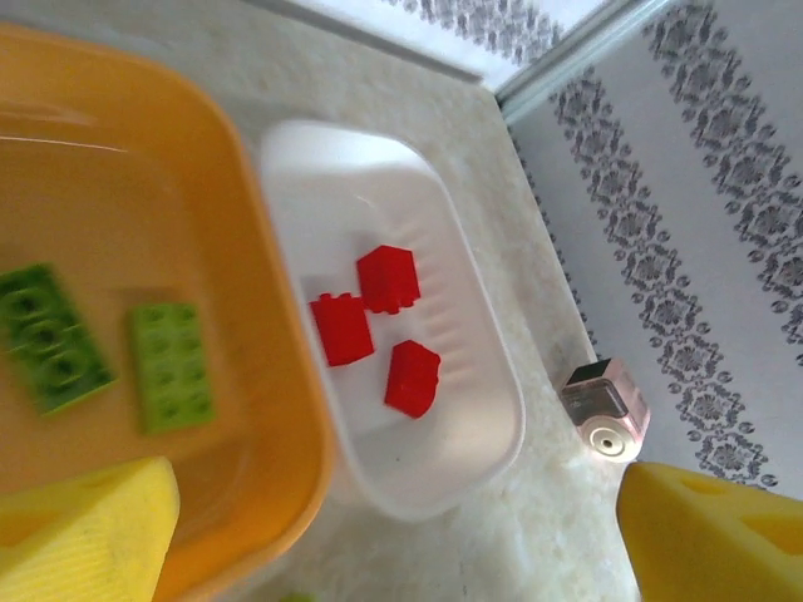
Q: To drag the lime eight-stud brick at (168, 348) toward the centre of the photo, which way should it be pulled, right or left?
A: right
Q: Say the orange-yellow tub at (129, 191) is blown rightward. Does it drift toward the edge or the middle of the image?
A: the middle
